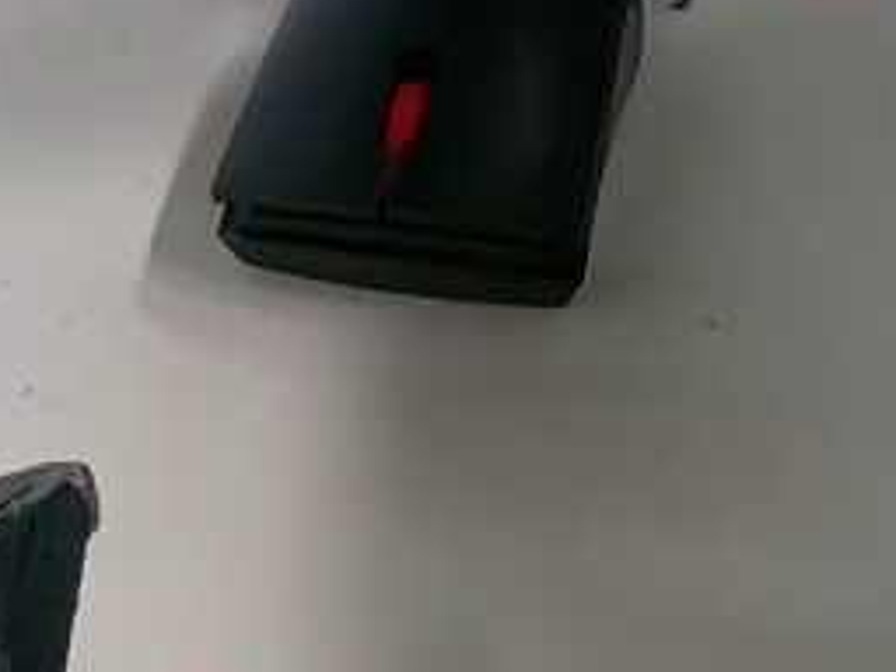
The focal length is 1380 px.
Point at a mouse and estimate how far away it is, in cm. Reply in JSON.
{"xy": [418, 145], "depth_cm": 20.2}
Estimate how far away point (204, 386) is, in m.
0.204
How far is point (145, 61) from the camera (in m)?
0.266
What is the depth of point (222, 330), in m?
0.213
